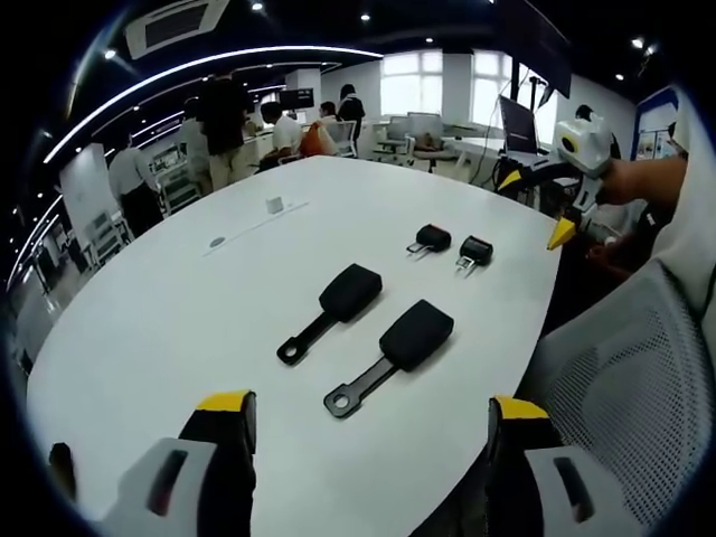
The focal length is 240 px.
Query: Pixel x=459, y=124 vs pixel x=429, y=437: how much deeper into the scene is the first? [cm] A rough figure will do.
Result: 315 centimeters
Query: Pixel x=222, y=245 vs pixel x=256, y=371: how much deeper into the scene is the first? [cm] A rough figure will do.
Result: 20 centimeters
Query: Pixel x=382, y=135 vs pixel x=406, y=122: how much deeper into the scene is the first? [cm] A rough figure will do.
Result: 59 centimeters
